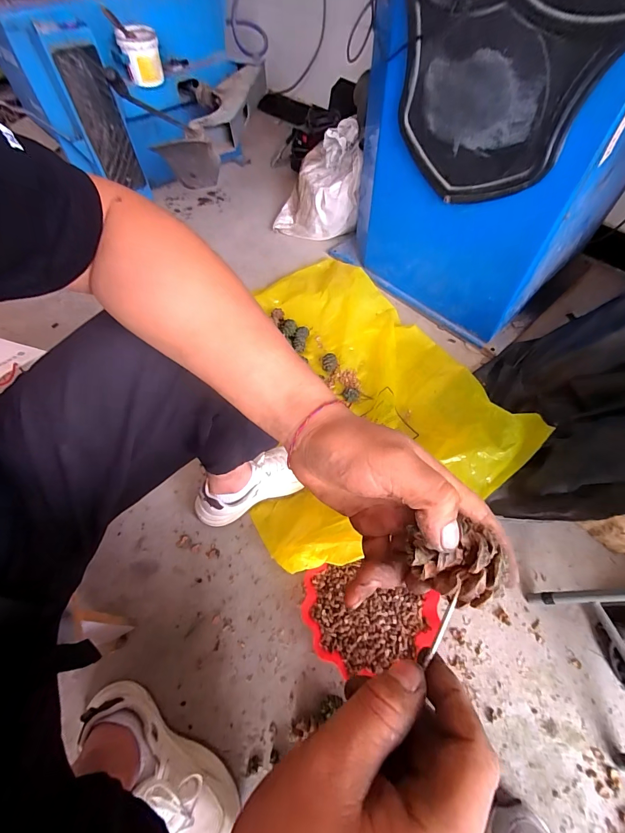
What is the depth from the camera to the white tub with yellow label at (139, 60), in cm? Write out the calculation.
Edges: (133, 24), (148, 89)
Physical size across the view ≈ 21.1 cm
Size in pixels = √((148 - 133)² + (89 - 24)²) = 67 px
Focal length ≈ 350 px
Distance from the camera = focal length · physical size / size in pixels = 350 · 21.1 / 67 = 110.2 cm
